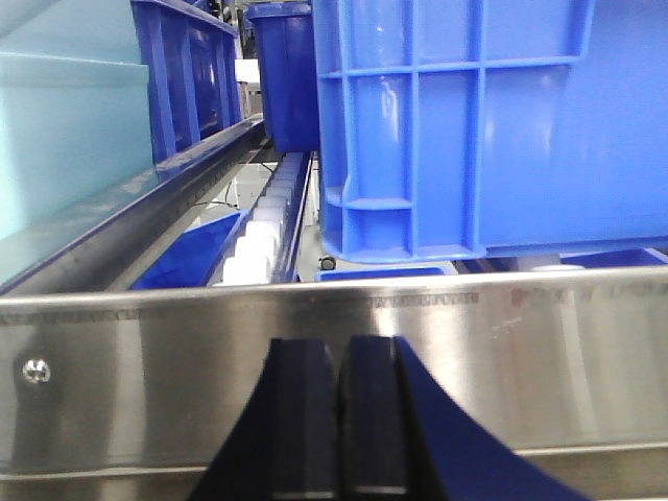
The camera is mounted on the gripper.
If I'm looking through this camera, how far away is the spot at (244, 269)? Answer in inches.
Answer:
I'd estimate 11.8 in.
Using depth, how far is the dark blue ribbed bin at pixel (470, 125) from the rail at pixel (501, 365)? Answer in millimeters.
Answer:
It's about 99 mm.
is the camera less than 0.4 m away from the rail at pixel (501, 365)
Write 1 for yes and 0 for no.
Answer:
1
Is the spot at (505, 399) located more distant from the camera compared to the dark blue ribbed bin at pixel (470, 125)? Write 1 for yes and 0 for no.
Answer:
0
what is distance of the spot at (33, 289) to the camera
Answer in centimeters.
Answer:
It's 19.2 cm away.
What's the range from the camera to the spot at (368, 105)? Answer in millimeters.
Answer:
Around 217 mm.
